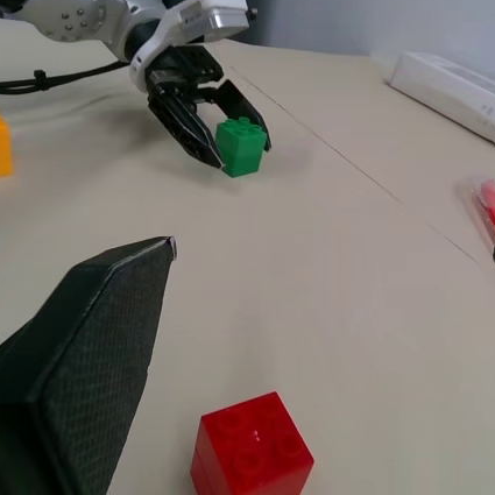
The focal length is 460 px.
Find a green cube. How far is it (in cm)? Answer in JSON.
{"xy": [239, 139], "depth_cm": 36.5}
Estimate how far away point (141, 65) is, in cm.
34.9
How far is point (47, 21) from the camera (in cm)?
33.2
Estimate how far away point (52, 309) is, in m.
0.064
